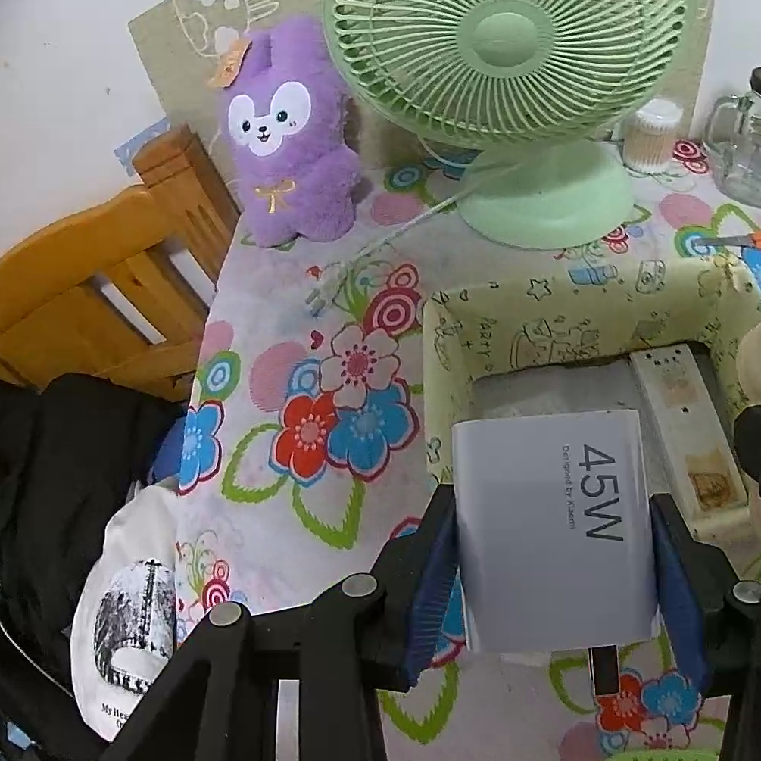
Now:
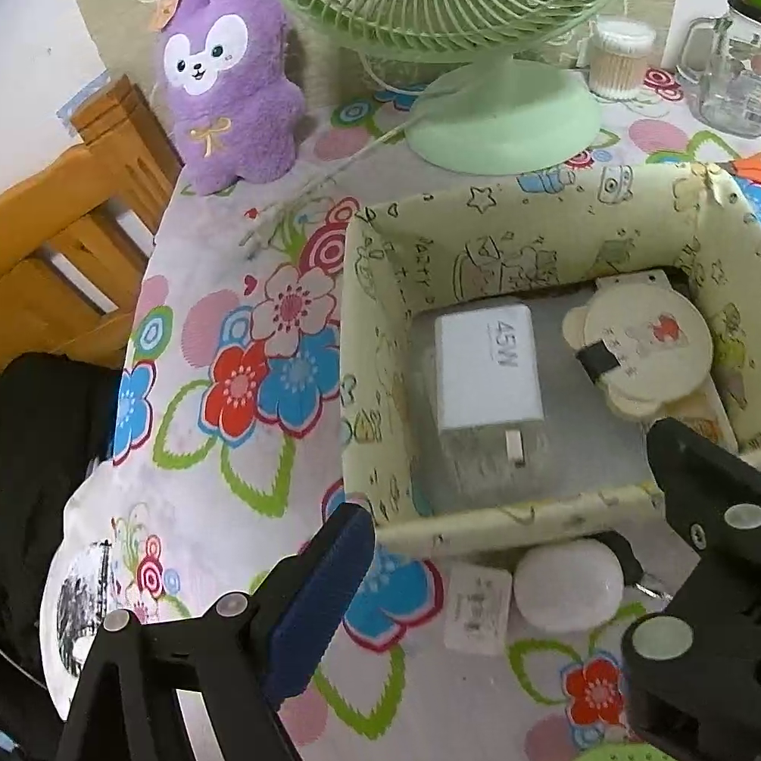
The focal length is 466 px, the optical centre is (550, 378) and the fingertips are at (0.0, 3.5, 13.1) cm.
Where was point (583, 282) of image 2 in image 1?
[620, 355]
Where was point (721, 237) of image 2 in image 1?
[738, 320]
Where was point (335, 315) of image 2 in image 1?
[401, 375]
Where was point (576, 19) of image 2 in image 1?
[617, 115]
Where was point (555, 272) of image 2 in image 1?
[597, 346]
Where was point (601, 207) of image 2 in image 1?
[638, 296]
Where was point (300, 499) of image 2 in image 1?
[368, 535]
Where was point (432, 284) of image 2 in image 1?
[492, 355]
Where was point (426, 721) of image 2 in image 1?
[473, 728]
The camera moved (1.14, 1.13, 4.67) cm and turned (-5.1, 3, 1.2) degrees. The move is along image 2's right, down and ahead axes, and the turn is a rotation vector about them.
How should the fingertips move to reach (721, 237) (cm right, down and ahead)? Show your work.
Same point in image 1: (738, 320)
Lens distortion: too large to triangulate
Estimated depth ≈ 22.9 cm
Right of the camera ≈ 9.1 cm
Down from the camera ≈ -7.6 cm
Offset = (right, down, depth) - fingertips = (9.1, -7.6, 22.9) - (0.0, 3.5, 13.1) = (9.1, -11.1, 9.8) cm
Between the fingers? no
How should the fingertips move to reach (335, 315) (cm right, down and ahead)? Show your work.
Same point in image 1: (401, 375)
Lens distortion: too large to triangulate
Estimated depth ≈ 28.4 cm
Right of the camera ≈ -14.3 cm
Down from the camera ≈ -4.2 cm
Offset = (right, down, depth) - fingertips = (-14.3, -4.2, 28.4) - (0.0, 3.5, 13.1) = (-14.3, -7.7, 15.3) cm
Between the fingers? no
